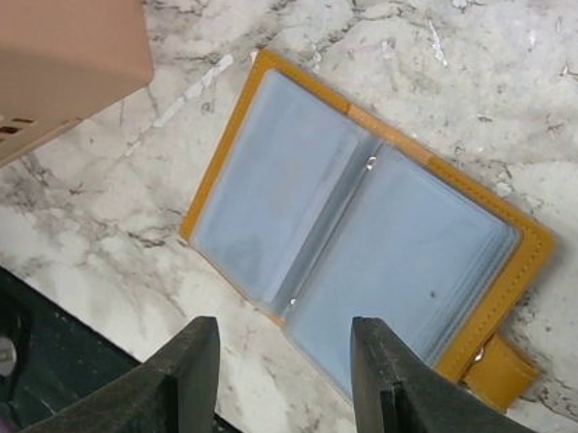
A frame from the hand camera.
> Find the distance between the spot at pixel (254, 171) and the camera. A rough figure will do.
approx. 28 centimetres
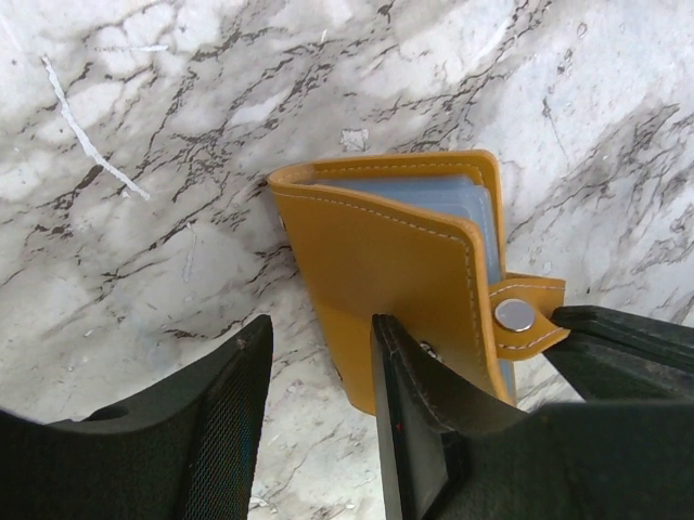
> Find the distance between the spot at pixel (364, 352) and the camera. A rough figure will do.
approx. 17 centimetres
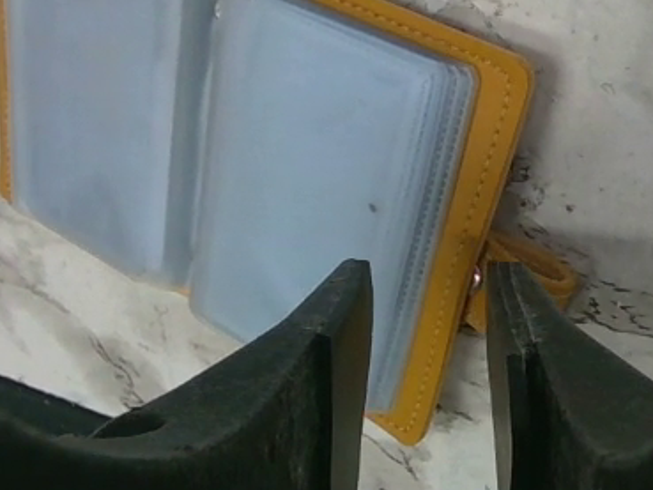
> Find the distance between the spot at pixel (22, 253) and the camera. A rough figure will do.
approx. 28 centimetres
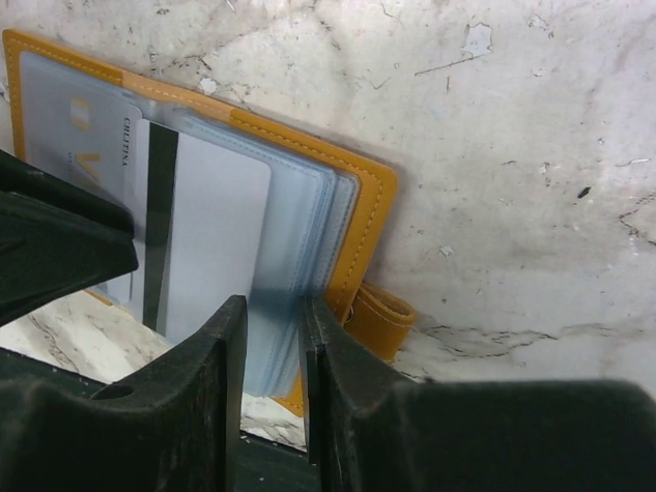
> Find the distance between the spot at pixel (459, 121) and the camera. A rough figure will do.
approx. 13 centimetres
